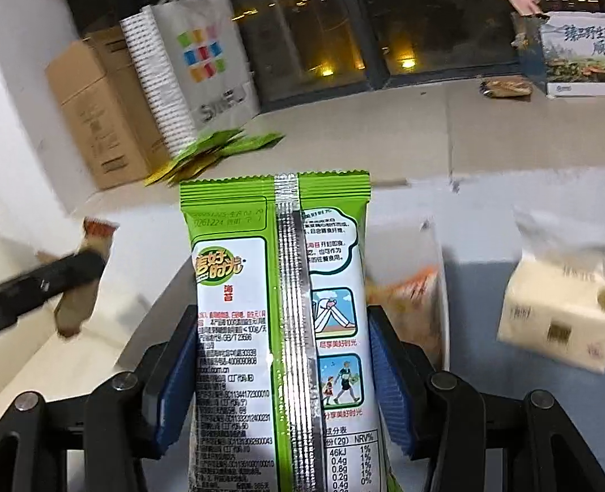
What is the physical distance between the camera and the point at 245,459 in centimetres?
8.3

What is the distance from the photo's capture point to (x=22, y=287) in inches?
5.11

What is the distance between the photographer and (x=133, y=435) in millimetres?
62

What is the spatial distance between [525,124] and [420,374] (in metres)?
0.517

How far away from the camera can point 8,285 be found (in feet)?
0.411

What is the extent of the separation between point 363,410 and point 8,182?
1.299 metres

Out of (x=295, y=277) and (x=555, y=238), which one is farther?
(x=555, y=238)

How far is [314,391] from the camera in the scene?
3.72 inches

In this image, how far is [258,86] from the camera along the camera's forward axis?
98.9 cm

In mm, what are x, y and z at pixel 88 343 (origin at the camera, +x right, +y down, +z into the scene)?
(-678, 324, 938)

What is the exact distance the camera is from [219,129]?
2.785ft

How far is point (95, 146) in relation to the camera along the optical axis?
2.525 feet

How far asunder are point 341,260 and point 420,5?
868 mm

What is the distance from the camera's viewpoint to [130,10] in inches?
34.94

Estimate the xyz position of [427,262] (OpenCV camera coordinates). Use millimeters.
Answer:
(138, 19, 368)

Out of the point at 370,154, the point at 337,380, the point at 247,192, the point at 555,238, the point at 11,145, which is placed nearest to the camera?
the point at 337,380

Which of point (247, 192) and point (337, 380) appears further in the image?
point (247, 192)

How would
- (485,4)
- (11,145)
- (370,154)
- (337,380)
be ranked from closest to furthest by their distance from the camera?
(337,380) → (370,154) → (485,4) → (11,145)

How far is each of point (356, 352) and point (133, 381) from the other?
63 millimetres

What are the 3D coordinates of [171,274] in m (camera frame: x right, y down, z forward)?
(-0.282, 0.063, 0.719)

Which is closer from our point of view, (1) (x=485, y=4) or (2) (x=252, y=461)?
(2) (x=252, y=461)

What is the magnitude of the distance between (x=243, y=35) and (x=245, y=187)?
986 mm

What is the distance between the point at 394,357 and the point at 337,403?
0.021 m
